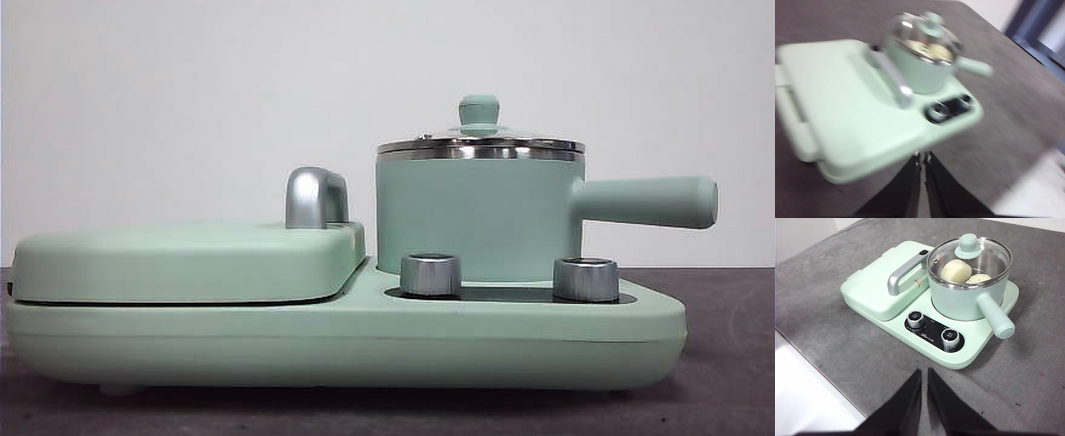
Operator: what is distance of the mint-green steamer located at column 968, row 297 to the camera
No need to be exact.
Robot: 36cm
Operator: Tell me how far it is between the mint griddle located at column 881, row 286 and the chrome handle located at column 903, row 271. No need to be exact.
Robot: 7cm
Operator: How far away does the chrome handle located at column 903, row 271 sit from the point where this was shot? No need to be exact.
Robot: 43cm
